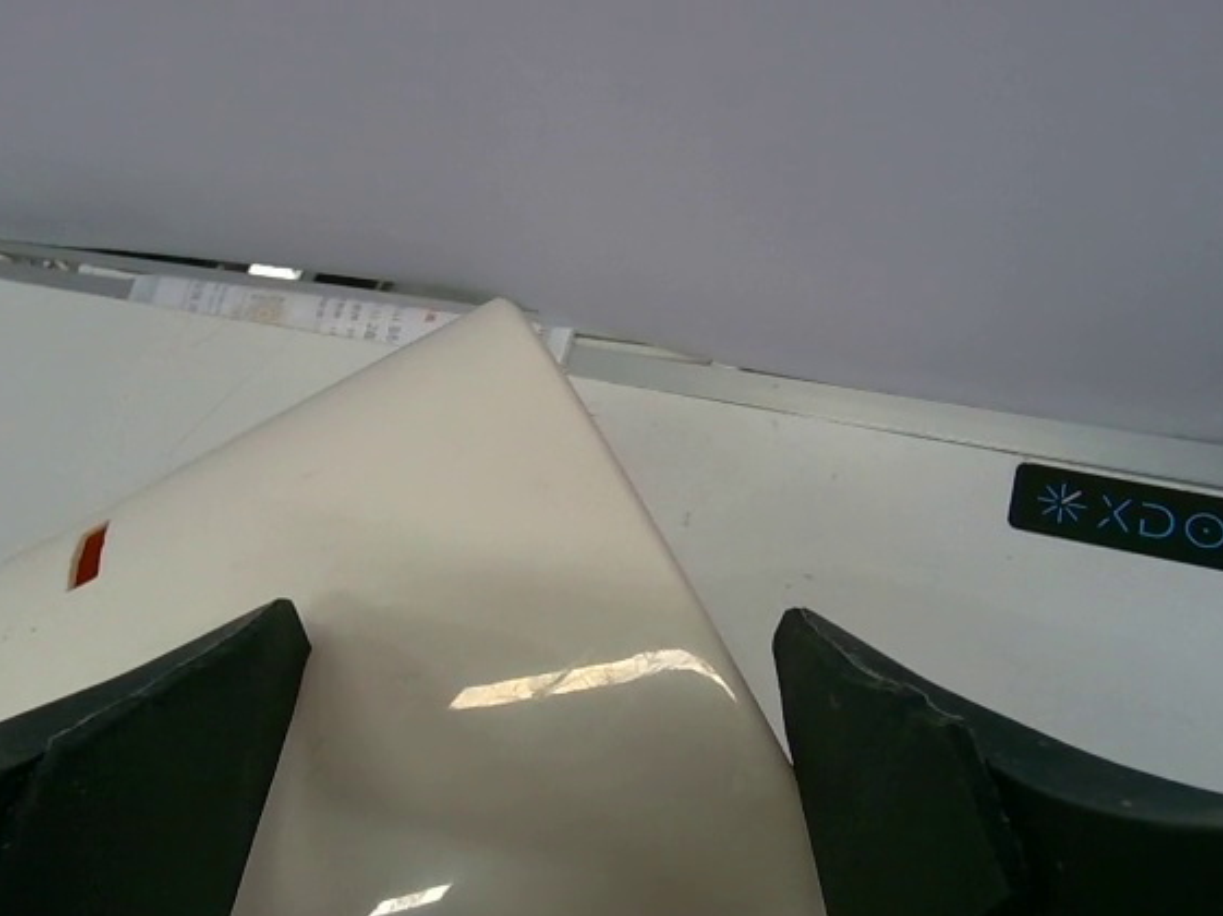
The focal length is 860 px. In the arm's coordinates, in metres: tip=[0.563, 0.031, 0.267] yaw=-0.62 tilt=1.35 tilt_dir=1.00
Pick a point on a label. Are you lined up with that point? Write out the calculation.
Label: at (1191, 528)
Where the gripper would land if lowered straight down: (537, 626)
Gap right in the image ≈ 0.227 m
Gap up in the image ≈ 0.114 m
Image right, in the arm's axes = (cos(yaw), sin(yaw)) = (cos(-0.62), sin(-0.62)) = (0.814, -0.581)
Image up, in the arm's axes = (-sin(yaw), cos(yaw)) = (0.581, 0.814)
Move = gap right × image right + gap up × image up = 0.227 × (0.814, -0.581) + 0.114 × (0.581, 0.814) = (0.251, -0.039) m
Goal = tip + move = (0.563, 0.031) + (0.251, -0.039) = (0.814, -0.008) m
Distance to move = √(0.251² + (-0.039)²) = 0.254 m
Lined up (within 0.02 m)? 0.254 ≥ 0.02, so no
